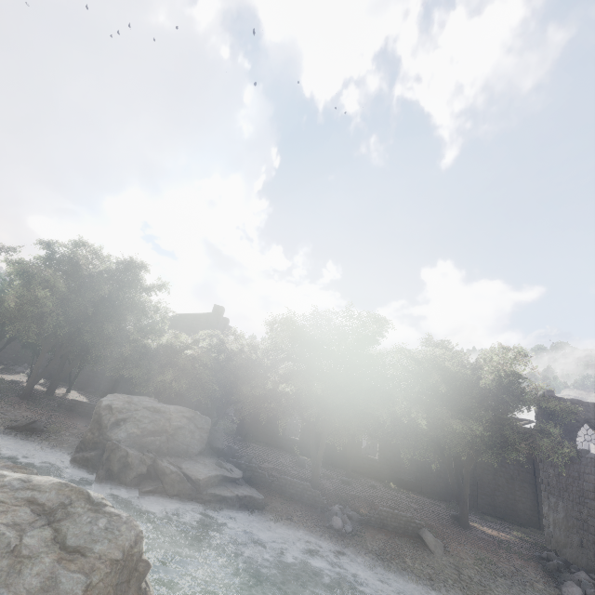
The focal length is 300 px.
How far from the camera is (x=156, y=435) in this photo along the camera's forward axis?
16156 millimetres

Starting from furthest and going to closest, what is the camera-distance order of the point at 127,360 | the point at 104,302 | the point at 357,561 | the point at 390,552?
the point at 127,360 > the point at 104,302 > the point at 390,552 > the point at 357,561

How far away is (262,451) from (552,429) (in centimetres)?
2099

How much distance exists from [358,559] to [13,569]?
506 inches

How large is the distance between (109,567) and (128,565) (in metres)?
0.43

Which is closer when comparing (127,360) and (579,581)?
(579,581)

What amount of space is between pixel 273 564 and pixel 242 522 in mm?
2622

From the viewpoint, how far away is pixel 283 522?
1452 cm

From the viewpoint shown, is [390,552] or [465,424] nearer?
[390,552]

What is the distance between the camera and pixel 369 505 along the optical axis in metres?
18.1

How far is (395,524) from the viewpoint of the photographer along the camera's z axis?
16.0 m

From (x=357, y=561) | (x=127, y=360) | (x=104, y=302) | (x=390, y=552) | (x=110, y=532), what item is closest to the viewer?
(x=110, y=532)

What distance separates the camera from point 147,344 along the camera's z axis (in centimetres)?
2102

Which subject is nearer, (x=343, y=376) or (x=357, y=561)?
(x=357, y=561)

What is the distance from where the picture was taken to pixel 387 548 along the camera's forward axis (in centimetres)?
1442

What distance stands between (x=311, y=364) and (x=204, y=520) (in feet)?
31.4

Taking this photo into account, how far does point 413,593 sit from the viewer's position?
11914 millimetres

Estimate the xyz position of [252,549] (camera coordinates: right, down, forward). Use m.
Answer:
(-1.82, 10.20, 12.02)

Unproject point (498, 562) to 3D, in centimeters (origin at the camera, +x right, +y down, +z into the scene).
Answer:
(1033, 1363, 1527)

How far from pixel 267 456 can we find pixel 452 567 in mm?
14258

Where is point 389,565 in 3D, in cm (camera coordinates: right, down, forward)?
(408, 1195, 1326)

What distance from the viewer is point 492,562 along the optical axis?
15.0m

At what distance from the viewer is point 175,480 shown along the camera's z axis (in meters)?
13.7
